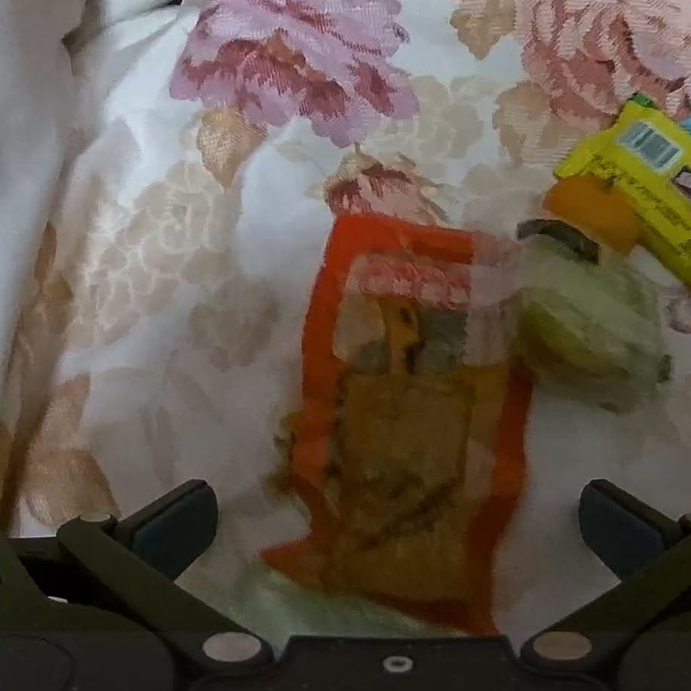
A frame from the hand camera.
The breadth of the orange packet is about 65 millimetres.
The range from the camera to the orange packet is 150 millimetres.
The flowered bedspread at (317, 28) has a depth from the camera of 208 millimetres.
